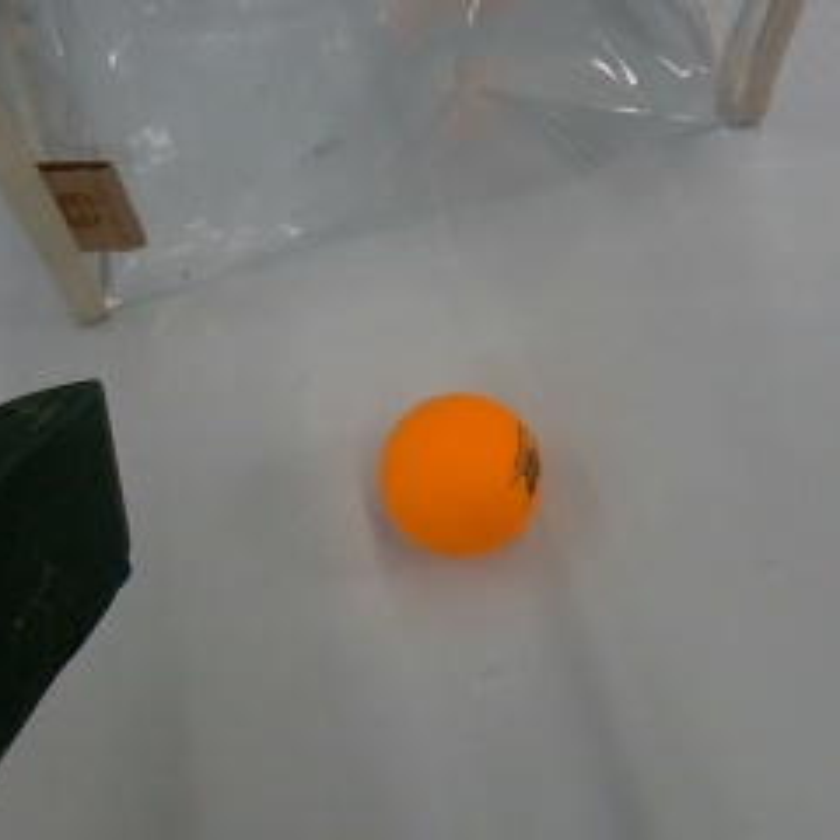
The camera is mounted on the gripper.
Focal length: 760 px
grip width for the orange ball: 3.8 cm.
